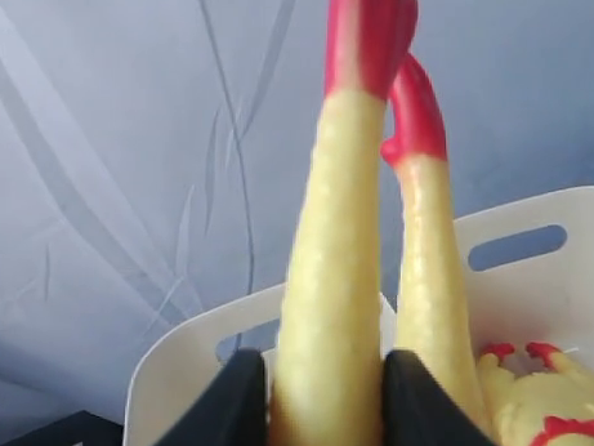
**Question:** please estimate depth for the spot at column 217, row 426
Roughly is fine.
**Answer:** 9 cm from the camera.

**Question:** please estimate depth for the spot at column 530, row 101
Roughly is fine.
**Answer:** 63 cm from the camera.

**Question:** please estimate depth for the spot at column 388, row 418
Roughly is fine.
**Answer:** 10 cm from the camera.

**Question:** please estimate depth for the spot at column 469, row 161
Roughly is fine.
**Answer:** 65 cm from the camera.

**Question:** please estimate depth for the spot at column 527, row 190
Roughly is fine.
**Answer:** 69 cm from the camera.

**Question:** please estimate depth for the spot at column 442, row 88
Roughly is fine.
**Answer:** 60 cm from the camera.

